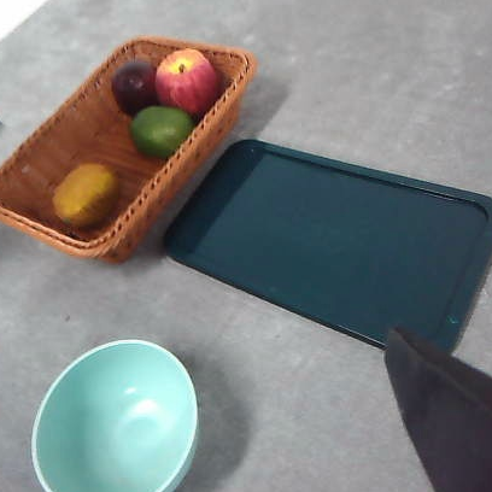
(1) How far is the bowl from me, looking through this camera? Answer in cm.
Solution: 42.6
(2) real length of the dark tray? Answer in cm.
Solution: 27.0
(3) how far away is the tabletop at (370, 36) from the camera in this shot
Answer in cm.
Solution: 64.2
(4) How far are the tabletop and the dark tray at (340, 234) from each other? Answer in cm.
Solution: 29.1
